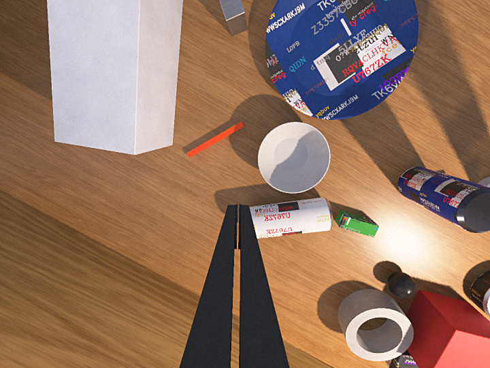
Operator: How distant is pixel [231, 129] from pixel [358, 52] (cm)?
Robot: 21.7
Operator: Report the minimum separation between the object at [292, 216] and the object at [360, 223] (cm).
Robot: 1.4
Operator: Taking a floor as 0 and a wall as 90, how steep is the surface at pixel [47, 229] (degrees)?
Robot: 90
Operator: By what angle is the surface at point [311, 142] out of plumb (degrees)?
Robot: 49
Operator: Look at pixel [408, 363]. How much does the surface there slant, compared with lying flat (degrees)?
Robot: 0
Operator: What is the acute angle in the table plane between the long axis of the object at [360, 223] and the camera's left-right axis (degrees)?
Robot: 16
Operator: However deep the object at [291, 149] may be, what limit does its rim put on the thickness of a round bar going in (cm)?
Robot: 10.2
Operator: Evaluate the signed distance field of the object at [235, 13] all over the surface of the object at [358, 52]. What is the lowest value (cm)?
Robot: 2.9
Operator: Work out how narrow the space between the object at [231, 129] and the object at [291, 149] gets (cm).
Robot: 4.2
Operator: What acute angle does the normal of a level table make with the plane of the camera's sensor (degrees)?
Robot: 75
